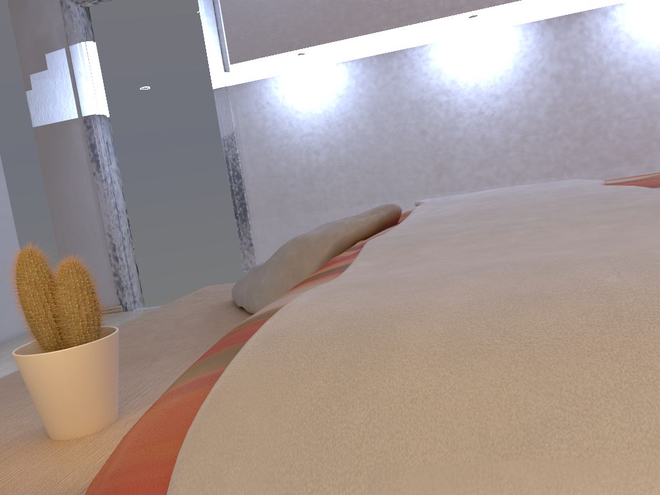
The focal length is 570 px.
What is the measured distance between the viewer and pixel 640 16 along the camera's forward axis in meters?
2.91

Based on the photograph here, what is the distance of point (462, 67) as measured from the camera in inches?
124

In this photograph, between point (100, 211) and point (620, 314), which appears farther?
point (100, 211)

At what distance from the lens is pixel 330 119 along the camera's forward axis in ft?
11.0

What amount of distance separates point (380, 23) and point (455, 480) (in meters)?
3.01

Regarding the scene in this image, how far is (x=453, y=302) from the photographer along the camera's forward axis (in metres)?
0.40

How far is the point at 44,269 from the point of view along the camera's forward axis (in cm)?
82

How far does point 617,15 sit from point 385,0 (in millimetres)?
1190

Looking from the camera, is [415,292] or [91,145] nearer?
[415,292]

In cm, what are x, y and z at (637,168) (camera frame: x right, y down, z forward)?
(162, -41, 300)

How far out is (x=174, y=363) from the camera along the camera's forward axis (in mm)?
1125

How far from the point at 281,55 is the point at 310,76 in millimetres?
242

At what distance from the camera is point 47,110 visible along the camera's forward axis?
3.78m

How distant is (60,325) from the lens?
2.65ft

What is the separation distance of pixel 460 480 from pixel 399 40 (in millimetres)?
3199

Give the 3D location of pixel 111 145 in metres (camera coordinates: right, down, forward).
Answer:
(-1.45, -0.67, 3.80)

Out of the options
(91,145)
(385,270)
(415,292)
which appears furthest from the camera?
(91,145)

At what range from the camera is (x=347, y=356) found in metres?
0.36

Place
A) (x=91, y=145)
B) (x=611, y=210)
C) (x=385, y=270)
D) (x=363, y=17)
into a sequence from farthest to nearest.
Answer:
(x=91, y=145) → (x=363, y=17) → (x=611, y=210) → (x=385, y=270)

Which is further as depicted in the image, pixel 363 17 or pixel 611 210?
pixel 363 17

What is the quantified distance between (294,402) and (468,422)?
0.10 metres

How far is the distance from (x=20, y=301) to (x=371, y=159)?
265 centimetres

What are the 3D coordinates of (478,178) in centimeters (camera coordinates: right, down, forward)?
(83, -38, 320)
